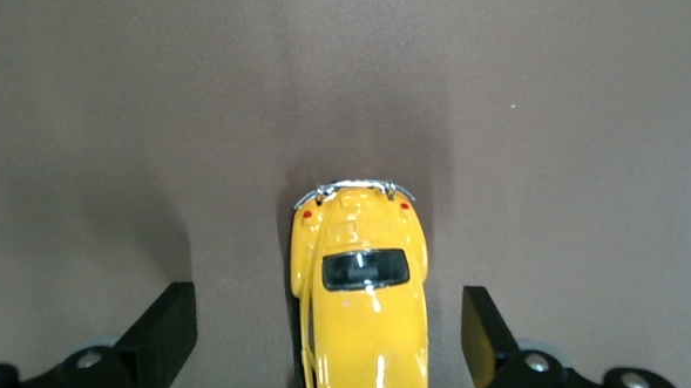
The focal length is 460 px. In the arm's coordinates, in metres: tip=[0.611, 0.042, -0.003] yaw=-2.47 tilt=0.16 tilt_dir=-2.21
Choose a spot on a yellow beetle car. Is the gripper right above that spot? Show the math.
Yellow beetle car: pixel (360, 317)
Spot straight below the gripper: (333, 295)
Error right in the picture ≈ 0.005 m
Error up in the picture ≈ 0.008 m (measured parallel to the ground, though from here the point appears below the landing spot)
Picture right, in the arm's axes = (cos(yaw), sin(yaw)) = (cos(-2.47), sin(-2.47)) = (-0.783, -0.622)
Picture up, in the arm's axes = (-sin(yaw), cos(yaw)) = (0.622, -0.783)
Move = error right × picture right + error up × picture up = 0.005 × (-0.783, -0.622) + 0.008 × (0.622, -0.783) = (0.001, -0.009) m
Goal = tip + move = (0.611, 0.042) + (0.001, -0.009) = (0.612, 0.033) m
Distance to move = √(0.001² + (-0.009)²) = 0.009 m
Lined up (within 0.02 m)? 0.009 < 0.02, so yes
